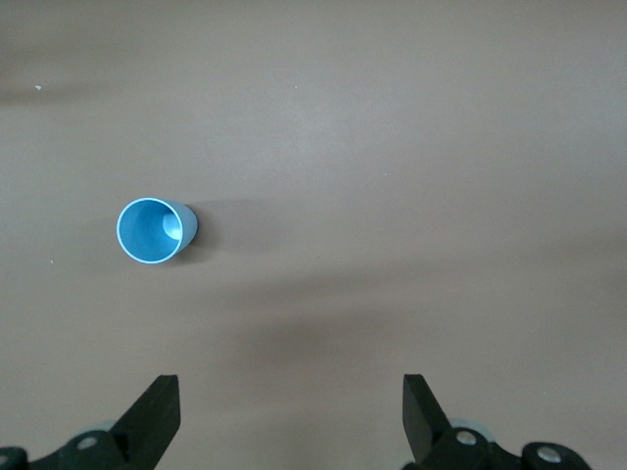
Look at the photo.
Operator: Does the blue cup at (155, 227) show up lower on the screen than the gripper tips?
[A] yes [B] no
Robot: B
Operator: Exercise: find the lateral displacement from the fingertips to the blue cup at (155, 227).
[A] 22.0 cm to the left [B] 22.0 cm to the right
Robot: A
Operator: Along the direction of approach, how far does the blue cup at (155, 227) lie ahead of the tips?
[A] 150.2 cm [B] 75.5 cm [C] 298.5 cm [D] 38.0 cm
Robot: D
